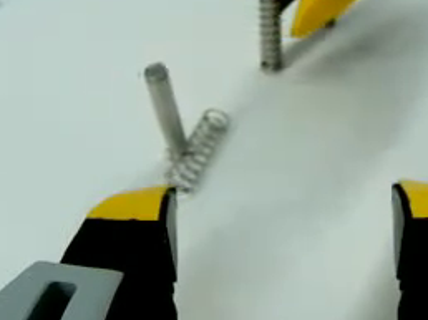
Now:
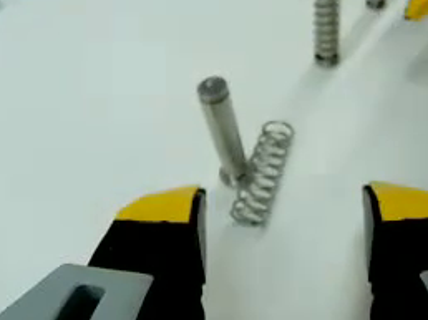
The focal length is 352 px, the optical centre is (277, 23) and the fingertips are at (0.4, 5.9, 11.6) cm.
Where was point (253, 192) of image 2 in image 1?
[188, 165]
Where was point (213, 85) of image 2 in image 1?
[155, 68]
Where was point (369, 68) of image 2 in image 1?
[309, 75]
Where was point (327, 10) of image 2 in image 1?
[270, 22]
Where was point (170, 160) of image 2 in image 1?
[134, 152]
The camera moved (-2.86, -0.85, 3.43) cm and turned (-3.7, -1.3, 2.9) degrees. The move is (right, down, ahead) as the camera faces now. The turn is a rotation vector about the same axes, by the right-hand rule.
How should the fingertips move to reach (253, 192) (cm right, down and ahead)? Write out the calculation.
Match in image 1: (188, 165)
Lens distortion: large, but it has little effect on this depth
With the camera's turn undone = (188, 165) rotated by (3.7, 1.3, -2.9) degrees = (205, 143)
Shift in y = 143 − 192 = -49 px
Pixels from centre = 143 − 23 = 120 px
Depth = (focal length × move down − pixels from centre × move ahead) / shift = (352 × (-0.85) − 120 × 3.43) / (-49) = (-299.2 − 411.6) / (-49) = -710.8 / (-49) = 14.5 cm
Right of the camera ≈ -1.1 cm
Down from the camera ≈ 7.6 cm
Offset = (right, down, depth) − fingertips = (-1.1, 7.6, 14.5) − (0.4, 5.9, 11.6) = (-1.5, 1.7, 2.9) cm
Is that point where the fingertips would close? no
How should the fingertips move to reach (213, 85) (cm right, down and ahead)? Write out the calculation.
Match in image 1: (155, 68)
Lens distortion: too large to triangulate
Depth ≈ 12.1 cm
Right of the camera = (x − centre x) × depth / focal length = (213 − 277) × 12.1 / 352 = -2.2 cm
Down from the camera = (y − centre y) × depth / focal length = (85 − 23) × 12.1 / 352 = 2.1 cm
Offset = (right, down, depth) − fingertips = (-2.2, 2.1, 12.1) − (0.4, 5.9, 11.6) = (-2.6, -3.8, 0.5) cm
Is that point where the fingertips would close? no
